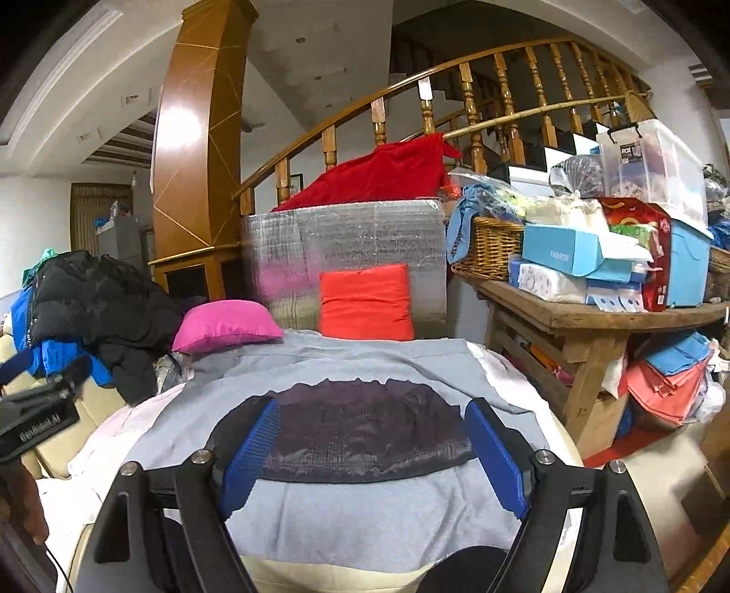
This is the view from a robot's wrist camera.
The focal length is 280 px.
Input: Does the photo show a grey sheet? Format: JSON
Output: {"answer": true}
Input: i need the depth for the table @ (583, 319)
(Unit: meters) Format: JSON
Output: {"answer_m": 0.509}
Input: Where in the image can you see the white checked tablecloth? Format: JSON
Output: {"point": null}
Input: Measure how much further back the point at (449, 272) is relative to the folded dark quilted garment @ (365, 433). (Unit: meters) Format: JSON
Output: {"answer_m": 0.807}
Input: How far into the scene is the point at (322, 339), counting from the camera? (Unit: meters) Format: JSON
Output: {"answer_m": 1.030}
